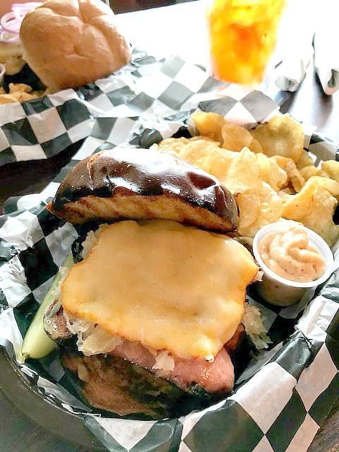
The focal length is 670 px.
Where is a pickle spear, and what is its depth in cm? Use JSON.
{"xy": [36, 327], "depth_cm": 39.3}
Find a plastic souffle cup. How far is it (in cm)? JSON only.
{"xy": [280, 284], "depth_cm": 40.1}
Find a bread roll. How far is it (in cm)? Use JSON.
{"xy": [144, 191], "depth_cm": 35.9}
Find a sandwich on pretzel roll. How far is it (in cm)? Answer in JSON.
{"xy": [154, 267], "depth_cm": 36.8}
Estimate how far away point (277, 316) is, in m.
0.425
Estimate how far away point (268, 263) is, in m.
0.406
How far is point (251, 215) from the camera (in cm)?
42.5
